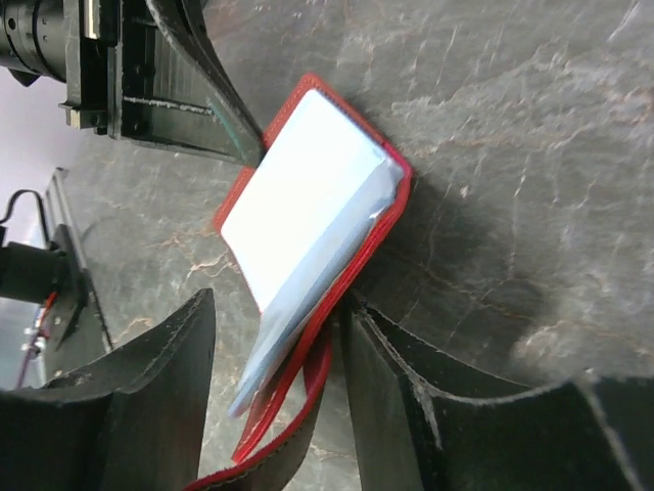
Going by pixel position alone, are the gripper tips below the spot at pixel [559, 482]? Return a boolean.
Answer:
False
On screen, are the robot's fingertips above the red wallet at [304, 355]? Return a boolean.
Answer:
True
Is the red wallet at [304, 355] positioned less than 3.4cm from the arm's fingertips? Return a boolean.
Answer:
True
